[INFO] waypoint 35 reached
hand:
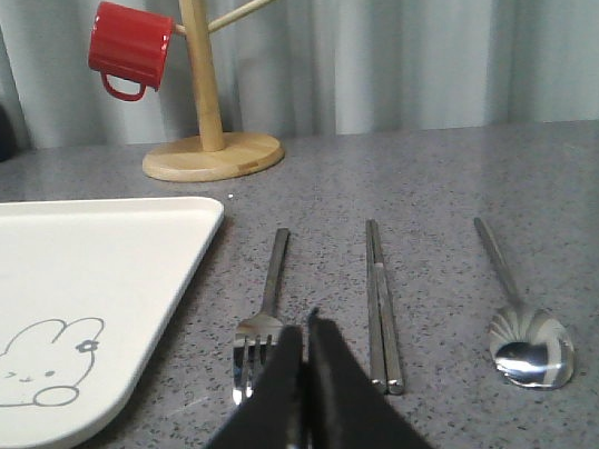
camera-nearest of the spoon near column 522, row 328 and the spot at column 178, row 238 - The spoon near column 522, row 328.
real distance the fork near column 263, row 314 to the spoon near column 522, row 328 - 5 inches.
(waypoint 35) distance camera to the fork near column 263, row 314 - 12 inches.
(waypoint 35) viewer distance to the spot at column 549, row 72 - 24 inches.
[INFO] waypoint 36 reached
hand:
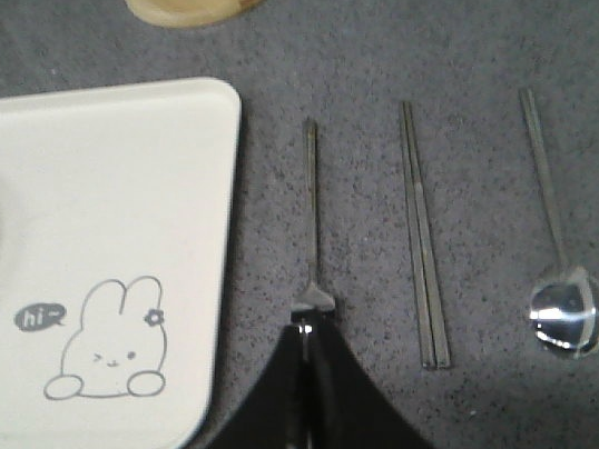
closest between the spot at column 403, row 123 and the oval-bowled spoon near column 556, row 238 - The oval-bowled spoon near column 556, row 238.
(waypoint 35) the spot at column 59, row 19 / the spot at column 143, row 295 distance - 18 inches.
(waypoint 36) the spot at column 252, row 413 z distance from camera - 3 inches.
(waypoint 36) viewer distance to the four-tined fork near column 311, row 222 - 13 inches.
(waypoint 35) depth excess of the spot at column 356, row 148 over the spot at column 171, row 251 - 8 inches.
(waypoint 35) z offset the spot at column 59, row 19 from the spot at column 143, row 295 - 12 inches.
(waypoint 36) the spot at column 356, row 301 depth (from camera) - 12 inches.
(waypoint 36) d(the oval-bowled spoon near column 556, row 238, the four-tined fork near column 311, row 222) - 5 inches.
